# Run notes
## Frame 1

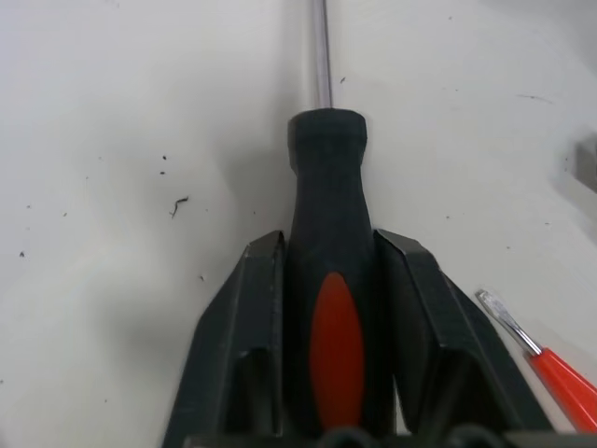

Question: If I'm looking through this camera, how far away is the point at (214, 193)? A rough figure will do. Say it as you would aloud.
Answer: One hundred two millimetres.

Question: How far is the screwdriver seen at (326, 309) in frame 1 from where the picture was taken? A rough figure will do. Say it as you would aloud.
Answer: Seventy-three millimetres.

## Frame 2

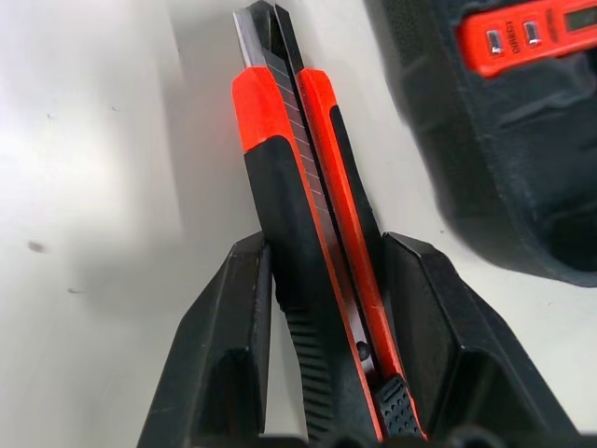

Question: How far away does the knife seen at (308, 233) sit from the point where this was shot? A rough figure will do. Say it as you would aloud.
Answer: Eighty-four millimetres.

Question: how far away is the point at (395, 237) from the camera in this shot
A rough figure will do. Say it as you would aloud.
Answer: Ninety-four millimetres.

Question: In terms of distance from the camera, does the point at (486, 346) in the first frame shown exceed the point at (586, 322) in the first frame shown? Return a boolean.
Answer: False

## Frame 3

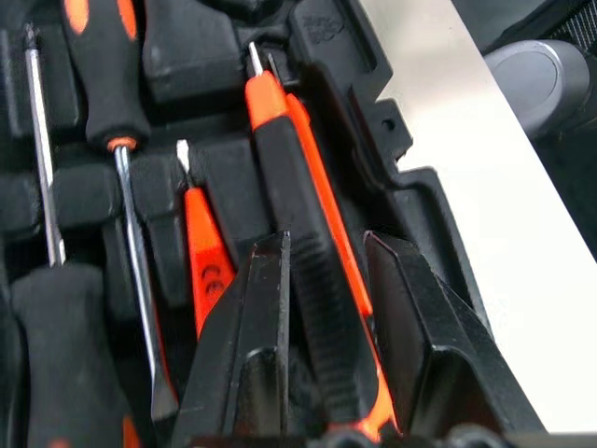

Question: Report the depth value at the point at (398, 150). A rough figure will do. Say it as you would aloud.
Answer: One hundred twenty-one millimetres.

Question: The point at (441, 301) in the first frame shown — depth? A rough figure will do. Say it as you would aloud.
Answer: Sixty-five millimetres.

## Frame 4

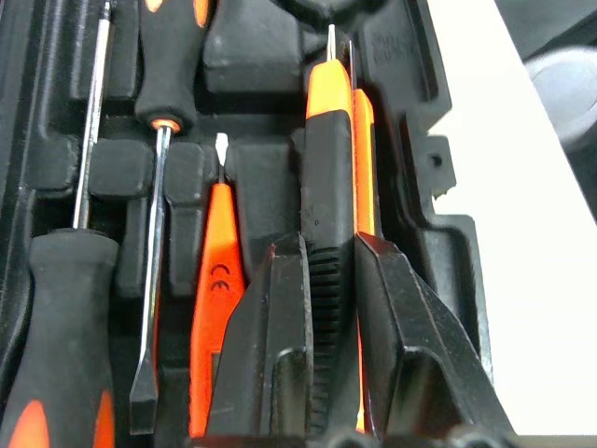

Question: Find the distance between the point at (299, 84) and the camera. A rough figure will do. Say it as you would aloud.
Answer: One hundred twenty-nine millimetres.

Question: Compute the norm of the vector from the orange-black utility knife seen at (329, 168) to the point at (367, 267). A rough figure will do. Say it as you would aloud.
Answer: Thirty-one millimetres.

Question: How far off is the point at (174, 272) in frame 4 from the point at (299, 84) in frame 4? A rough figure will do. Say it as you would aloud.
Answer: Seventy-seven millimetres.

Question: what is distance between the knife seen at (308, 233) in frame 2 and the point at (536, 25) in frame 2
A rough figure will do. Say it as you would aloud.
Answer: One hundred six millimetres.

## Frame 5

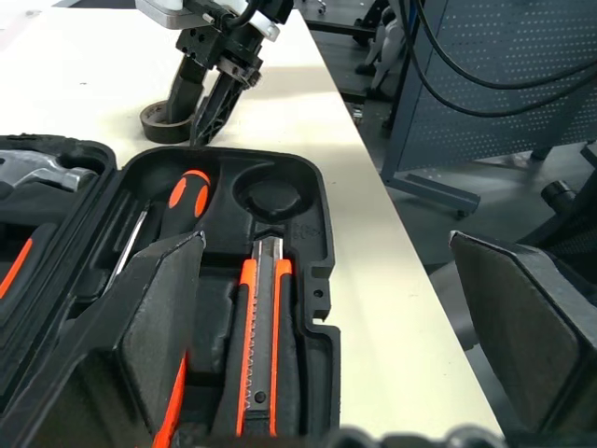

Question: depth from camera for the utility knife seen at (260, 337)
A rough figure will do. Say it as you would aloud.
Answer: One hundred eighty millimetres.

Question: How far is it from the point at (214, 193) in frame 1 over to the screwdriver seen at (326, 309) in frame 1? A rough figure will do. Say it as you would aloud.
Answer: Forty-nine millimetres.

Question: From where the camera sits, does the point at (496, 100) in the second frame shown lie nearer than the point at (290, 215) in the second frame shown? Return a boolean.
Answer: False

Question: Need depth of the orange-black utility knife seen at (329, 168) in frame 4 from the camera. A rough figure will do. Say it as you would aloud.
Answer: One hundred one millimetres.

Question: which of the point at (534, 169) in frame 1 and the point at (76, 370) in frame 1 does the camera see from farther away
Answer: The point at (534, 169) in frame 1.

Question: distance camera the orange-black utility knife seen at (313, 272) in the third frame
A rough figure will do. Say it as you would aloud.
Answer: One hundred two millimetres.

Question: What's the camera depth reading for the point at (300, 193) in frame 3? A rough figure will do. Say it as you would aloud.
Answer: One hundred eight millimetres.

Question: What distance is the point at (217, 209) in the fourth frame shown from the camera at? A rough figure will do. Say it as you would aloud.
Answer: One hundred twelve millimetres.

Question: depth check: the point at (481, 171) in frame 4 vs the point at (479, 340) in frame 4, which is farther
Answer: The point at (481, 171) in frame 4.

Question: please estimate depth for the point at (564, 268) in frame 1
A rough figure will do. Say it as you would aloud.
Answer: One hundred one millimetres.

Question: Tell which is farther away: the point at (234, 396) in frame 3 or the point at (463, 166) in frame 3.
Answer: The point at (463, 166) in frame 3.

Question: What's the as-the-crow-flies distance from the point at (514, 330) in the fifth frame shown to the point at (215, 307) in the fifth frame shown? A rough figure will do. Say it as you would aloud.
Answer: One hundred forty-eight millimetres.

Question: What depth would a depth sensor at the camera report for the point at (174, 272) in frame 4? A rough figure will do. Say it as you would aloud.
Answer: One hundred eight millimetres.

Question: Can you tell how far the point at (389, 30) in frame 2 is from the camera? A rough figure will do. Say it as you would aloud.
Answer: One hundred sixteen millimetres.

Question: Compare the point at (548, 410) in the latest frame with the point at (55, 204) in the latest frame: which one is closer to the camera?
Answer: The point at (548, 410) in the latest frame.

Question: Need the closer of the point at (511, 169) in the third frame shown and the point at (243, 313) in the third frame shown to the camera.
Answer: The point at (243, 313) in the third frame shown.

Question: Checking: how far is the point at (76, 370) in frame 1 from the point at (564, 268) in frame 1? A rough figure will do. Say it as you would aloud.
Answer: One hundred thirty-one millimetres.

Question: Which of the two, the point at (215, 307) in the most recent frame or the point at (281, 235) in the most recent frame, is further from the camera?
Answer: The point at (281, 235) in the most recent frame.

